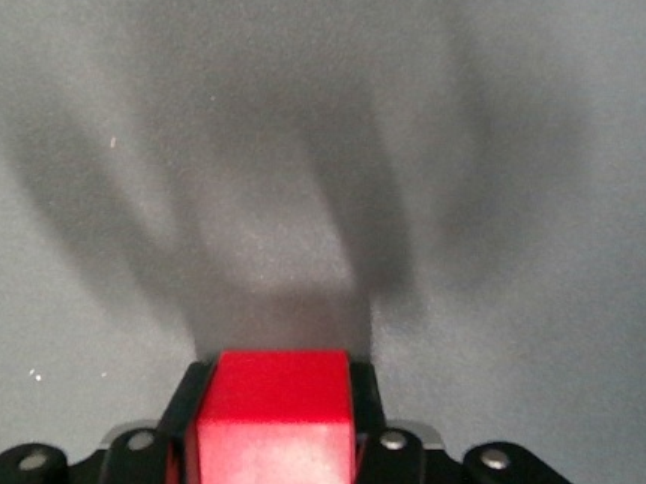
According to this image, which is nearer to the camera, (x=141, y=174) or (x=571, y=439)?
(x=141, y=174)

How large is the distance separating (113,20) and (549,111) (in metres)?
0.10

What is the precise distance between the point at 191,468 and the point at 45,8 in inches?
4.23

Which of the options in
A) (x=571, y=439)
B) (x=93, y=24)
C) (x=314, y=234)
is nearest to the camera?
(x=93, y=24)

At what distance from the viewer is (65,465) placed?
0.12 metres

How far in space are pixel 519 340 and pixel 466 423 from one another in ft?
0.10

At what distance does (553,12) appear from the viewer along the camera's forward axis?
0.419 feet

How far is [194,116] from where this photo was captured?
133 mm

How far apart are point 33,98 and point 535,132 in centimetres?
11.9

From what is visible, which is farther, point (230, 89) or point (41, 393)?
point (41, 393)

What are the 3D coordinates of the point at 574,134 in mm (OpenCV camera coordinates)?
(60, -26, 138)

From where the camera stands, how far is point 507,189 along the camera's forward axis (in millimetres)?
143

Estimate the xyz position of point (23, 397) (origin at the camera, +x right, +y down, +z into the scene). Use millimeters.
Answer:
(-83, 43, 161)

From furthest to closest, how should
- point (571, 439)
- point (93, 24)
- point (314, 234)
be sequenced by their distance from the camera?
point (571, 439) > point (314, 234) > point (93, 24)

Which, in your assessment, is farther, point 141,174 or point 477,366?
point 477,366

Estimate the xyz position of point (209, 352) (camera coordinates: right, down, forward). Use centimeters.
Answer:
(-3.1, 3.0, 15.7)

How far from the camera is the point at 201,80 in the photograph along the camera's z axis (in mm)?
130

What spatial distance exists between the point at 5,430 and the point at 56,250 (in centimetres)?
5.9

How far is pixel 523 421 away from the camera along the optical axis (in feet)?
0.56

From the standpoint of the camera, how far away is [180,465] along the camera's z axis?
0.13m

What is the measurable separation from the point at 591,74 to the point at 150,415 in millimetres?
144

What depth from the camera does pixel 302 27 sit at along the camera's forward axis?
0.13 meters

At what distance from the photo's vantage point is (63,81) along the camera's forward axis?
129 millimetres
